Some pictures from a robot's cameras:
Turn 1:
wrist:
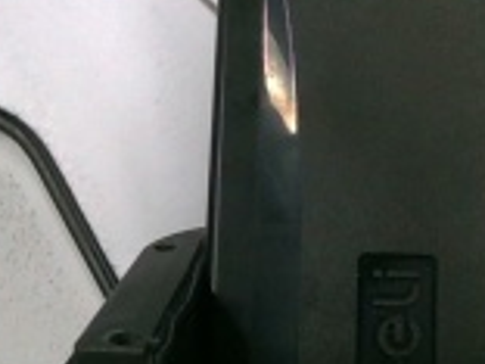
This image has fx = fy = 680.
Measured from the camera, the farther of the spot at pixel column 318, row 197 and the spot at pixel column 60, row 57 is the spot at pixel column 60, row 57.
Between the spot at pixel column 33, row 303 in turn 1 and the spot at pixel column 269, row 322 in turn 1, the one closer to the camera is the spot at pixel column 269, row 322 in turn 1.
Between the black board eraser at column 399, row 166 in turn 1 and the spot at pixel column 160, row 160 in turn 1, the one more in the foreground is the black board eraser at column 399, row 166 in turn 1.
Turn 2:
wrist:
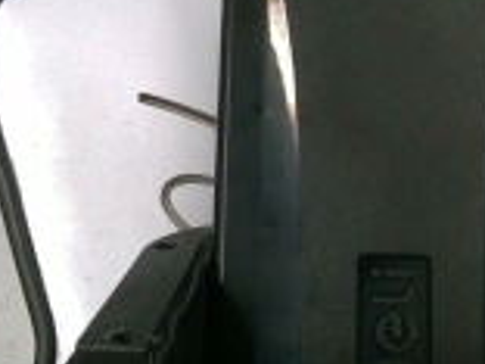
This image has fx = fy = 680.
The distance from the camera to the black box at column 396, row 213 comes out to 7.7cm.
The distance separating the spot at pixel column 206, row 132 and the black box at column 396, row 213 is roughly 5.5cm.
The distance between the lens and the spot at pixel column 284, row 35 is 8.2cm.
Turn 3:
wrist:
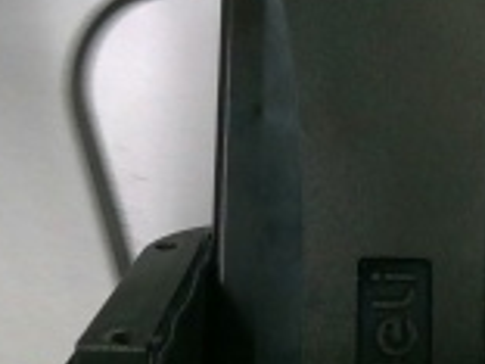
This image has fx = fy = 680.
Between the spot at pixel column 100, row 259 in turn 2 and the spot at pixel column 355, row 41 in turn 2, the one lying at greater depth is the spot at pixel column 100, row 259 in turn 2.
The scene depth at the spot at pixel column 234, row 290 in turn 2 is 7.8cm.
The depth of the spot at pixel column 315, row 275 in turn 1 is 7.7cm.
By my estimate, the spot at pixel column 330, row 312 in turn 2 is 7.6cm from the camera.
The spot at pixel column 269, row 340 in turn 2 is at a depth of 7.7cm.
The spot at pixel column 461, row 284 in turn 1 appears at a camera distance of 7.5cm.
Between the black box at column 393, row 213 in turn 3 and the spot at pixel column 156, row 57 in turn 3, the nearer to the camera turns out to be the black box at column 393, row 213 in turn 3.
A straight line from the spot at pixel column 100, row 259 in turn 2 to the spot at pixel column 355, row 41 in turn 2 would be 6.4cm long.
